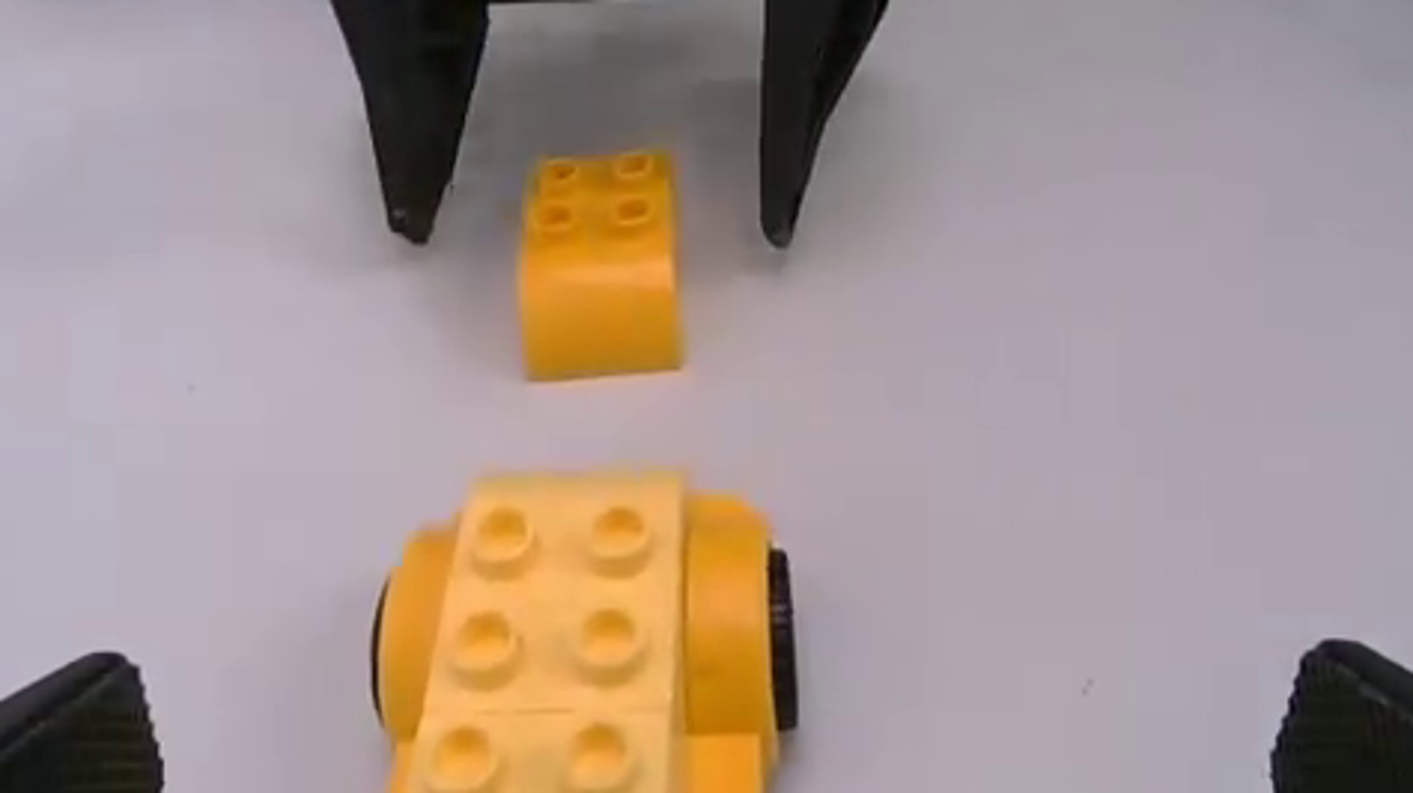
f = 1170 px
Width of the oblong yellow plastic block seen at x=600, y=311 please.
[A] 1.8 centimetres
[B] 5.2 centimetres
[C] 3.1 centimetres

C

